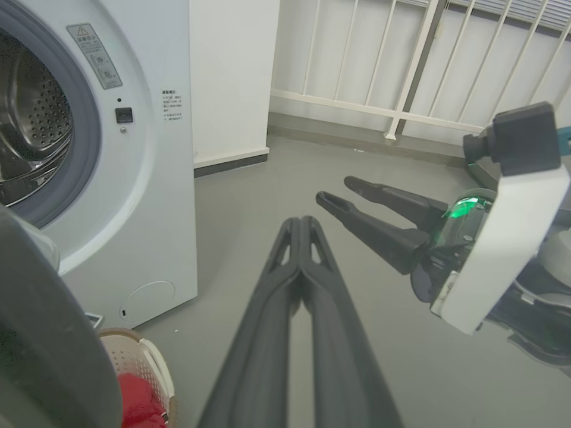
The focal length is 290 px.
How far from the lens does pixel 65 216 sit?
0.47 metres

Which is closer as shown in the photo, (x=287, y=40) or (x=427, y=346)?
(x=427, y=346)

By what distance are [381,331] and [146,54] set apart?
30.39 inches

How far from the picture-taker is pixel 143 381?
0.49m

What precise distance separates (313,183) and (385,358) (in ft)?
2.69

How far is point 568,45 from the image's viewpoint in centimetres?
128.0

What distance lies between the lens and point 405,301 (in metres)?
0.84

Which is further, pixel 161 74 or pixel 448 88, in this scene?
pixel 448 88

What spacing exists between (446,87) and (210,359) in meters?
1.74

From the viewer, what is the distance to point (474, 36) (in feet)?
4.45

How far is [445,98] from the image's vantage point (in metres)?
1.59

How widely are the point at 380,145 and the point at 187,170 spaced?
147.0 centimetres

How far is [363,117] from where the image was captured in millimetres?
1850

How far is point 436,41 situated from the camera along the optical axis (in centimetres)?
141.9

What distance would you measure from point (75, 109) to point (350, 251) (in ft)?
2.70

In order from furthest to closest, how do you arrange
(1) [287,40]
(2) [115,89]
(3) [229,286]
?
1. (1) [287,40]
2. (3) [229,286]
3. (2) [115,89]

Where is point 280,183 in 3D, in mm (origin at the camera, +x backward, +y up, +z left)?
(-1304, 134, 23)

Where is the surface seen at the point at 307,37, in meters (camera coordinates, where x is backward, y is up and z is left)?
(-1.637, 1.019, -0.122)

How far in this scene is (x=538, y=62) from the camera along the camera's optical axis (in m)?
1.35

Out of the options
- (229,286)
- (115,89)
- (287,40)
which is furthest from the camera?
(287,40)

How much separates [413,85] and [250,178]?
3.568 ft

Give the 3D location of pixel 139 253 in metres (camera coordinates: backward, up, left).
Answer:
(-0.581, -0.075, 0.275)
